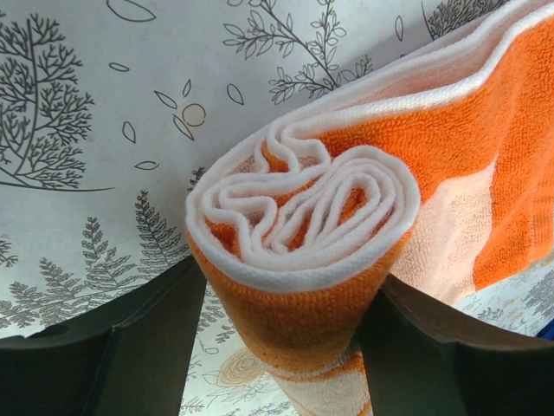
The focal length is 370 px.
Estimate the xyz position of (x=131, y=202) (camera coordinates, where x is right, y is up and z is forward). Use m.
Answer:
(-0.047, 0.002, 0.121)

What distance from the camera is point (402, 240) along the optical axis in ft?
0.34

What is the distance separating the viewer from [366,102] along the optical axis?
0.407 ft

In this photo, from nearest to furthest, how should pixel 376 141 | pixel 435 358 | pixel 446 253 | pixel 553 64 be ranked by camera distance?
pixel 435 358 < pixel 376 141 < pixel 553 64 < pixel 446 253

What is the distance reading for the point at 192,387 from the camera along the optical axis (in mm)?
206

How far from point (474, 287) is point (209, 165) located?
20.2cm

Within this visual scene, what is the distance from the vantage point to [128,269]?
137 mm

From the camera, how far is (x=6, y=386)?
48 mm

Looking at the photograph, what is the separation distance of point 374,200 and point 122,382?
7.6 cm

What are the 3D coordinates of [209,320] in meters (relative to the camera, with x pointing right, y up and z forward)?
(-0.032, -0.053, 0.177)

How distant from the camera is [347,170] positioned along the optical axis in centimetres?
11.1

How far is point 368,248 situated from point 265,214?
3.0 cm

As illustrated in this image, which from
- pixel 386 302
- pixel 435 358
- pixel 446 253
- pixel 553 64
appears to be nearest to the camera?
pixel 435 358

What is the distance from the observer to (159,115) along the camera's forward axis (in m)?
0.11

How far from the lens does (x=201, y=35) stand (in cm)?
10.1

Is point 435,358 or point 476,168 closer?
point 435,358

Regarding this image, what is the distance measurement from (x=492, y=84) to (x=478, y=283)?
0.505 feet

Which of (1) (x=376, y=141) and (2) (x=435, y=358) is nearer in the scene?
(2) (x=435, y=358)

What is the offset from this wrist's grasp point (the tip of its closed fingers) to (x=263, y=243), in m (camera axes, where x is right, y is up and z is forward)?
(-0.003, 0.011, -0.047)

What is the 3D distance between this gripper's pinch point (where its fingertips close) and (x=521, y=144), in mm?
124

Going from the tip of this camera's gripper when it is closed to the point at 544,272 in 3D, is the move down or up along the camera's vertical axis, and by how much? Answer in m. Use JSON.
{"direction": "down", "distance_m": 0.048}

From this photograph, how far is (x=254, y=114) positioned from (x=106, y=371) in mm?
85

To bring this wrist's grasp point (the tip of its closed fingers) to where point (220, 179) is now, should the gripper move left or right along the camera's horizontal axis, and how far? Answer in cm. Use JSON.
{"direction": "left", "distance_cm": 1.7}

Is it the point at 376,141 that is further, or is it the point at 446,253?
the point at 446,253

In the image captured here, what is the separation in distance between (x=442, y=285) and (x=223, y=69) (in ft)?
0.60

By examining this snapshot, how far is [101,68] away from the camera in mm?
95

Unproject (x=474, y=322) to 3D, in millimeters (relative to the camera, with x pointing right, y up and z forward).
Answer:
(44, -25, 81)
